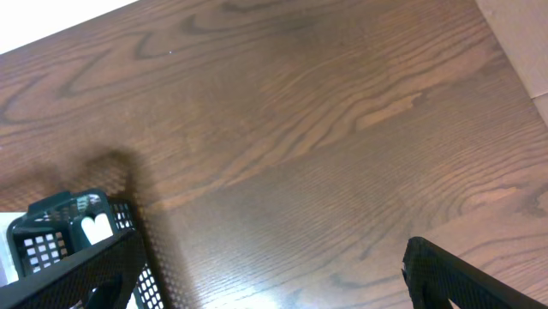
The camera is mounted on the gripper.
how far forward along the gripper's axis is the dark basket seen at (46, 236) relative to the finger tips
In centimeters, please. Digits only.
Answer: 22.3
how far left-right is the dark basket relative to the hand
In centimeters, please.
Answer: 31.1 left
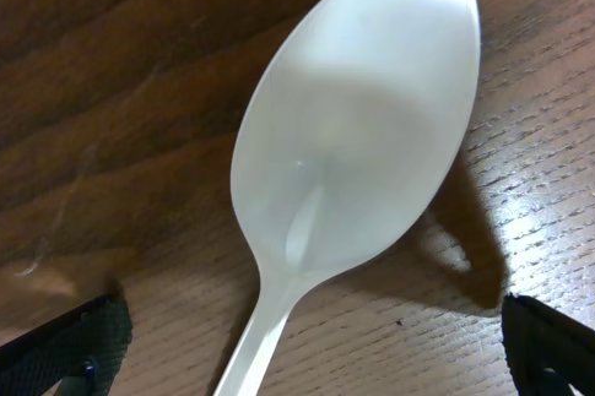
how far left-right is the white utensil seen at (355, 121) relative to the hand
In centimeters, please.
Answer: 0.9 right
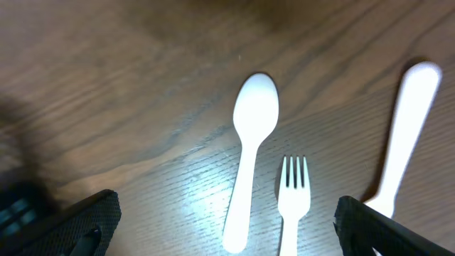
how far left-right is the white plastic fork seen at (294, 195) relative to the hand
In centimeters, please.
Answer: 5.6 right
